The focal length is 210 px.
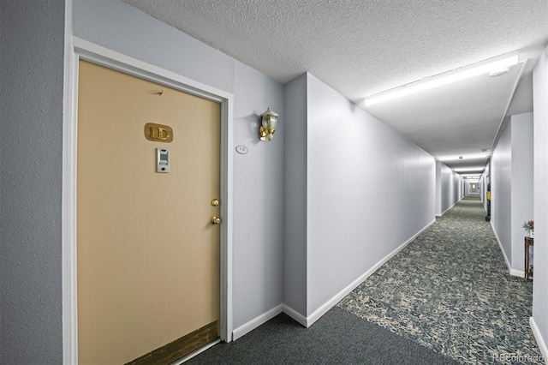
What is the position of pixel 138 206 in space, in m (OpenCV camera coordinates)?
(-0.90, 0.16, 1.38)

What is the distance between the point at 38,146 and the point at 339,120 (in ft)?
7.94

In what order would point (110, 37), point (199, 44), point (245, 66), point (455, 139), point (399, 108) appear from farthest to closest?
point (455, 139), point (399, 108), point (245, 66), point (199, 44), point (110, 37)

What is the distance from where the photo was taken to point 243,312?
1.85 metres

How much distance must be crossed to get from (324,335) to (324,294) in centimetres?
39

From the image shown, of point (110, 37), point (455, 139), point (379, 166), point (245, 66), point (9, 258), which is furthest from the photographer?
point (455, 139)

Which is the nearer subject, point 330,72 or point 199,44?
point 199,44

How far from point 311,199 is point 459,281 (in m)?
2.57

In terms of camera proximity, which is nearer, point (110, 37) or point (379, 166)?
point (110, 37)

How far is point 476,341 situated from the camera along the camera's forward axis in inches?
68.2

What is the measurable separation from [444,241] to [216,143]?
557 centimetres

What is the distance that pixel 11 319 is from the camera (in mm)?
858

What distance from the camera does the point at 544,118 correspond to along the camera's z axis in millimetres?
1614

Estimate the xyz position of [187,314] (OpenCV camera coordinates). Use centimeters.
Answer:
(-67, 103, 161)

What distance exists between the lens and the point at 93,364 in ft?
4.05

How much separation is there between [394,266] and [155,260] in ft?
11.3

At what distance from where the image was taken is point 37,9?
91cm

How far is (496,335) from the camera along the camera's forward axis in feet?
5.91

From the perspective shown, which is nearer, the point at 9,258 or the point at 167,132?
the point at 9,258

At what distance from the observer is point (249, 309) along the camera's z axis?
6.23 feet

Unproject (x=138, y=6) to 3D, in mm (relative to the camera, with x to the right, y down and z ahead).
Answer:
(-843, -1093, 1285)

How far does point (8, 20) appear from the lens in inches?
33.9

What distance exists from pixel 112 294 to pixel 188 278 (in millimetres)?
472
